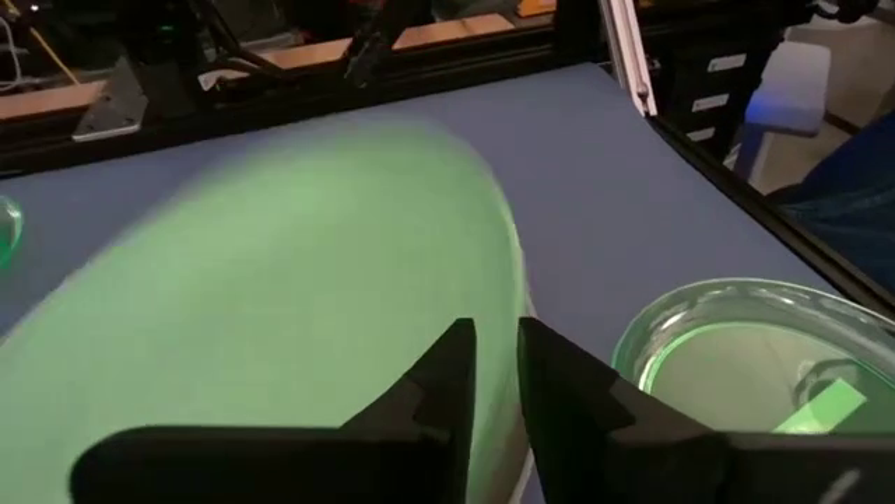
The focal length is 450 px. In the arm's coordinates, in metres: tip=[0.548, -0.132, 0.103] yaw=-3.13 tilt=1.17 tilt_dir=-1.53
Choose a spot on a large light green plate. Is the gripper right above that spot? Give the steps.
Large light green plate: at (253, 314)
Where the gripper would land: (491, 489)
Offset right in the image ≈ -0.113 m
Offset up in the image ≈ 0.075 m
Image right, in the arm's axes = (cos(yaw), sin(yaw)) = (cos(-3.13), sin(-3.13)) = (-1.000, -0.012)
Image up, in the arm's axes = (-sin(yaw), cos(yaw)) = (0.012, -1.000)
Move = offset right × image right + offset up × image up = -0.113 × (-1.000, -0.012) + 0.075 × (0.012, -1.000) = (0.114, -0.074) m
Target = tip + move = (0.548, -0.132) + (0.114, -0.074) = (0.662, -0.206) m
Distance to move = √(0.114² + (-0.074)²) = 0.136 m
Lined up (within 0.02 m)? 0.136 ≥ 0.02, so no
